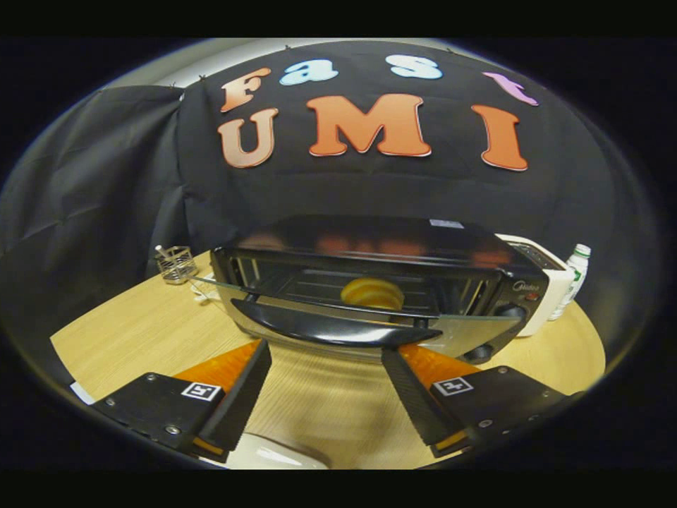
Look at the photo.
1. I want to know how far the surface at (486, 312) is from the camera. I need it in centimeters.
17.4 cm.
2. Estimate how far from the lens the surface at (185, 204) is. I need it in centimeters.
93.6 cm.
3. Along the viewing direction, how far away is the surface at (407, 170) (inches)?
23.3 in.
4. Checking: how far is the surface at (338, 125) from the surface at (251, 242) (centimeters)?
55.0 cm.
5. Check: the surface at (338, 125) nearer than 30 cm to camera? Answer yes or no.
No.
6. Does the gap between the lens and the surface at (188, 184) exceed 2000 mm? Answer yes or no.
No.
